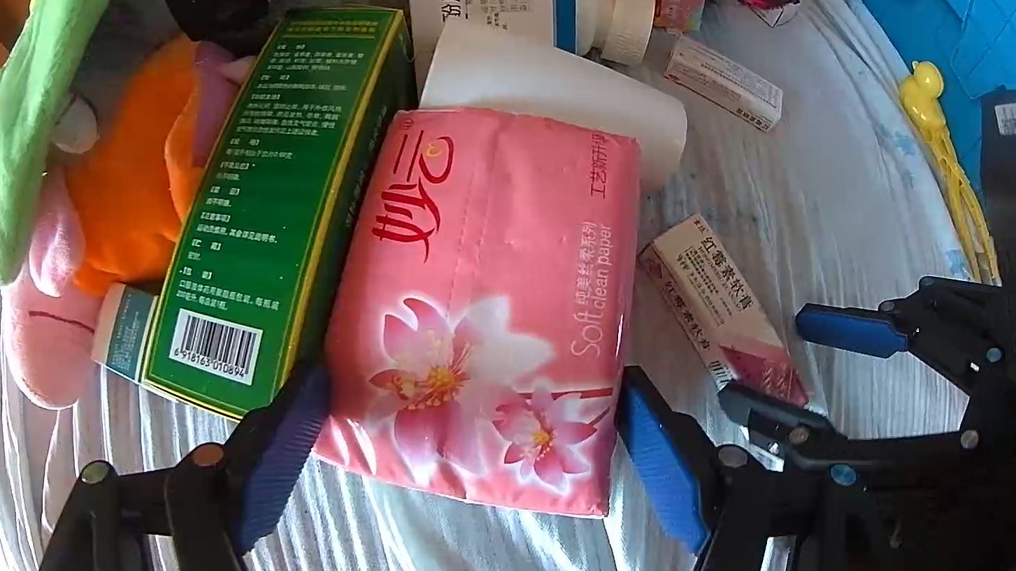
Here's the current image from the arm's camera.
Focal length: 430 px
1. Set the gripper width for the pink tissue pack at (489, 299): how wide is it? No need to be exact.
Roughly 0.08 metres
